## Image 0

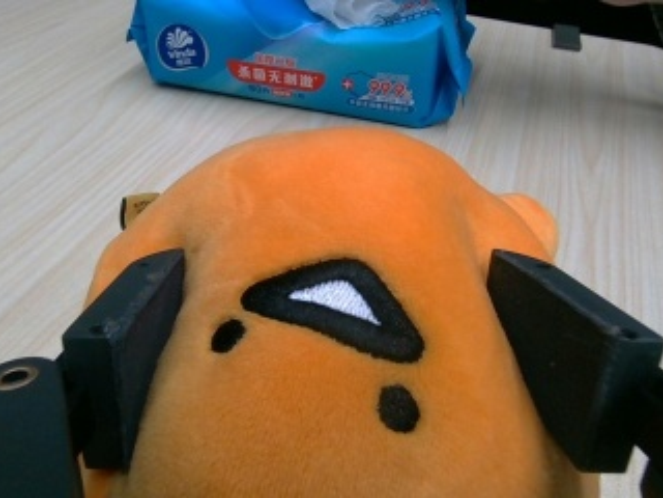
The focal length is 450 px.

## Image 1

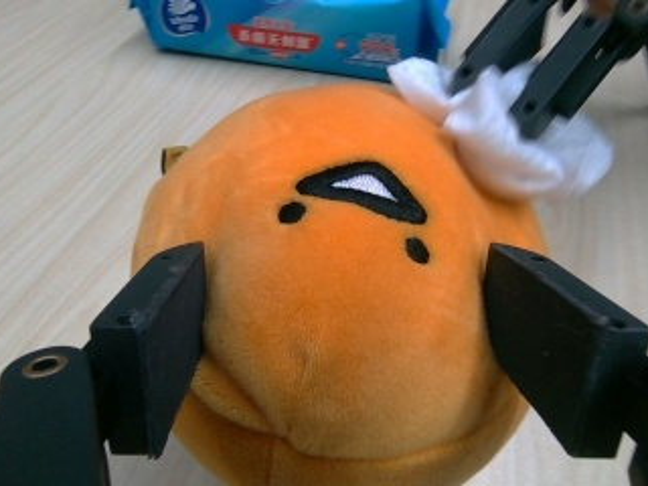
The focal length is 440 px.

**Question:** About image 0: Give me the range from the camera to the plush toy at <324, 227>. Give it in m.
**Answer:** Roughly 0.084 m from the viewpoint.

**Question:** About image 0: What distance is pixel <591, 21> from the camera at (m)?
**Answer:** Depth: 0.424 m.

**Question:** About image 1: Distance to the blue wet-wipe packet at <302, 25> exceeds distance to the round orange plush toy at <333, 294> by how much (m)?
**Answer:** by 0.192 m

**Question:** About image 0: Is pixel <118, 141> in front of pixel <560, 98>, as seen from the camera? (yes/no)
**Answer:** Yes.

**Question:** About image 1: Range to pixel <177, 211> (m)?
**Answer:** Estimated at 0.099 m.

